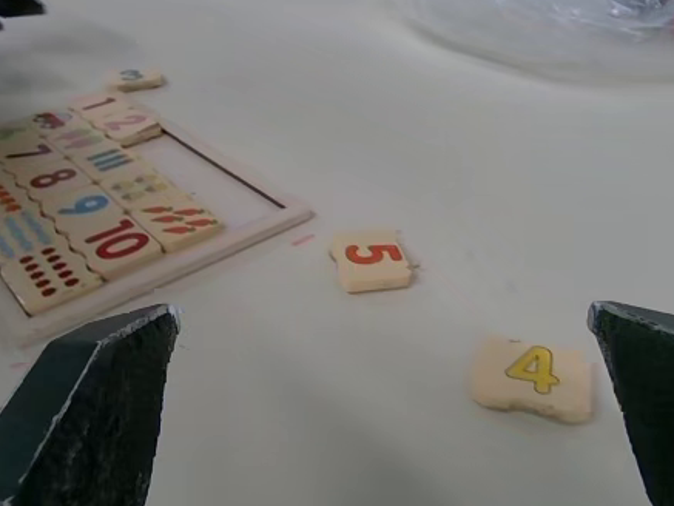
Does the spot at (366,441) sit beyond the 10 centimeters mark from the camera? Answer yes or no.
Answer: yes
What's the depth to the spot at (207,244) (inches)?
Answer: around 9.8 inches
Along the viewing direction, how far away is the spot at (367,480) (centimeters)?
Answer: around 16.1 centimeters
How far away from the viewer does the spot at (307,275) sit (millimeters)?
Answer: around 238 millimeters
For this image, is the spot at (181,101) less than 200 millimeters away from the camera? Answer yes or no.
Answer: no
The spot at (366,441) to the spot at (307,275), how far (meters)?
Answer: around 0.083 meters
